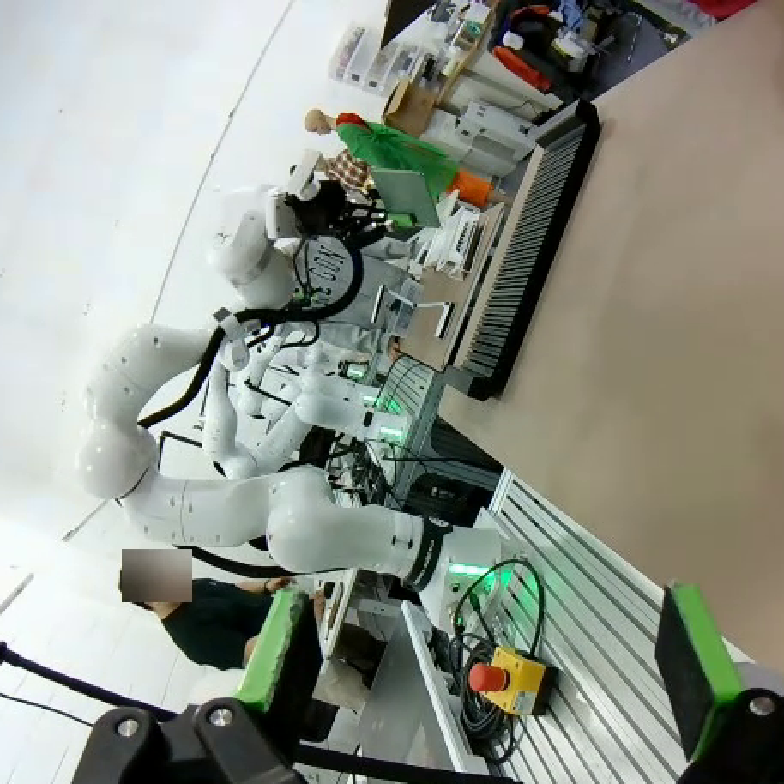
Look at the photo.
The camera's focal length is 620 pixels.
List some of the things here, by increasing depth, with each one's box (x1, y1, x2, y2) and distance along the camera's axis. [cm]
- yellow emergency stop box: [480, 647, 558, 715]; 75.5 cm
- clear plastic container: [329, 24, 367, 81]; 449.3 cm
- cardboard box: [383, 79, 439, 137]; 452.0 cm
- clear plastic container: [364, 43, 401, 93]; 465.0 cm

